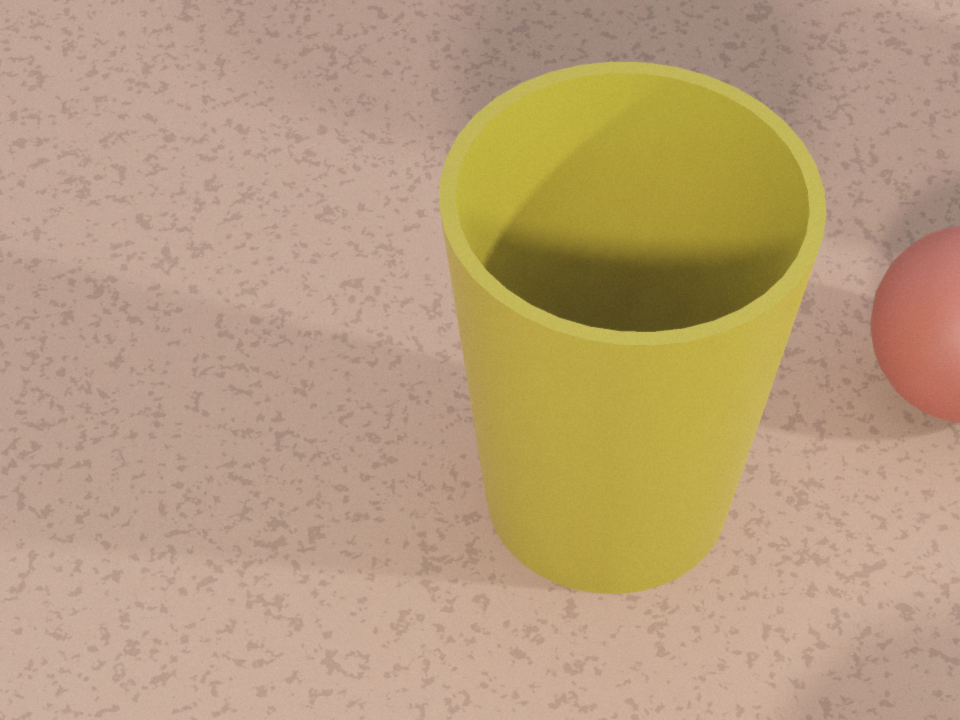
Taking depth into account, the cup at column 625, row 250 and the point at column 881, row 334 are 57 mm apart.
The image puts the point at column 562, row 363 at a depth of 535 mm.
Along the camera's viewing axis, the cup at column 625, row 250 is 598 mm out.
Measured in 3D, the distance from the point at column 431, row 18 to the point at column 814, row 228 is 182 mm.
Comparing how far the point at column 431, row 18 and the point at column 814, row 228 are from the camera, the farther is the point at column 431, row 18.
